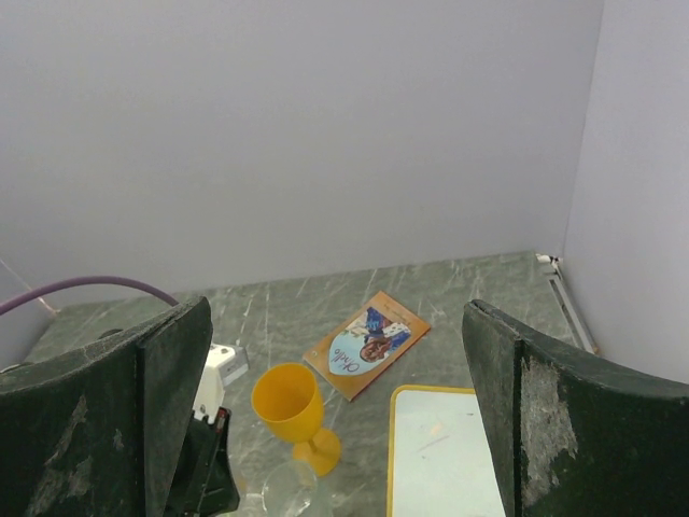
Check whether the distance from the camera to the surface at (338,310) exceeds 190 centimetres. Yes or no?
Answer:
no
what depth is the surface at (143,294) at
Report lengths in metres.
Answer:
~0.992 metres
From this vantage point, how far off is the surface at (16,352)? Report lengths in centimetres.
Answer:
~93.5 centimetres
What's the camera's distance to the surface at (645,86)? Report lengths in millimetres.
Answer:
~484 millimetres
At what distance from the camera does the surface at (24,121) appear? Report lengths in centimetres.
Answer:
~71.3 centimetres
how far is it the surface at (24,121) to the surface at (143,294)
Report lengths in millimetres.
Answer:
~431 millimetres
